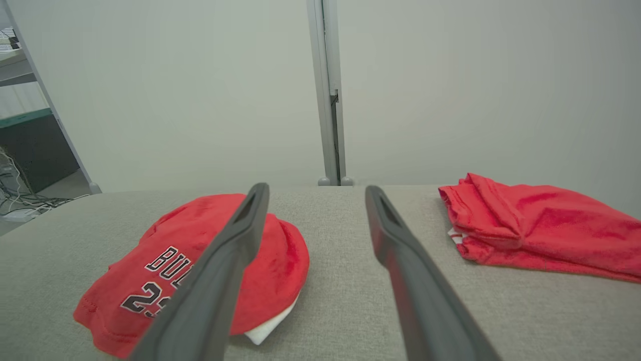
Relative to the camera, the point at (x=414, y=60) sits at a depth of 57.2 centimeters.
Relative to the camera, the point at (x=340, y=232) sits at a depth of 31.7 centimeters.
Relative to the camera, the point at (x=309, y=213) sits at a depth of 36.9 centimeters.
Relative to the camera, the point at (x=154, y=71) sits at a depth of 71.2 centimeters.
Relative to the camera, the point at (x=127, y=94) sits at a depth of 76.4 centimeters.
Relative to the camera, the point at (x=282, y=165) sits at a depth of 76.8 centimeters.
